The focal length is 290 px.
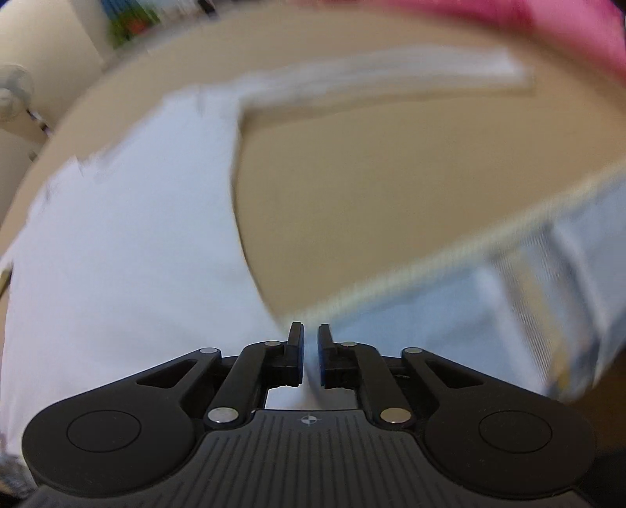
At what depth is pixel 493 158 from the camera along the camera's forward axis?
0.245 m

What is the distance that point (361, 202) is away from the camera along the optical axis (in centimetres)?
24.5

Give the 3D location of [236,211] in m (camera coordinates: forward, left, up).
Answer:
(0.266, 0.073, 0.049)

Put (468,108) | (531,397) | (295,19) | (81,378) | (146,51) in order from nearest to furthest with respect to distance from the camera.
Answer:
1. (531,397)
2. (81,378)
3. (468,108)
4. (295,19)
5. (146,51)

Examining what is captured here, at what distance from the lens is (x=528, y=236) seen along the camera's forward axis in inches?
7.92

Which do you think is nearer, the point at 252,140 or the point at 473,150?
the point at 473,150

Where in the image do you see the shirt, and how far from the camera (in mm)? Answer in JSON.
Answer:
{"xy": [129, 250], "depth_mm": 272}

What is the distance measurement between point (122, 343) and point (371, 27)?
0.736 meters

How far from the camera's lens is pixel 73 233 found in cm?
31.7

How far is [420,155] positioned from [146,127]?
1.424ft

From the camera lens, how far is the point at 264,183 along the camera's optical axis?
27.7cm

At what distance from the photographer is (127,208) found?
12.07 inches

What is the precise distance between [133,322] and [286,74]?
382 millimetres

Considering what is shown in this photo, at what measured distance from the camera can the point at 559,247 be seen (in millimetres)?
189

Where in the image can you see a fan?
(12, 97)

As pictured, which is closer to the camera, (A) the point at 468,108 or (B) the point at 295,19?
(A) the point at 468,108

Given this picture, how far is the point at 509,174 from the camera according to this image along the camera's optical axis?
233 millimetres

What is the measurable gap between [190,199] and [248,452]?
0.943 ft

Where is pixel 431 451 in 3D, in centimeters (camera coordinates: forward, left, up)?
(4.5, -2.3, -3.7)
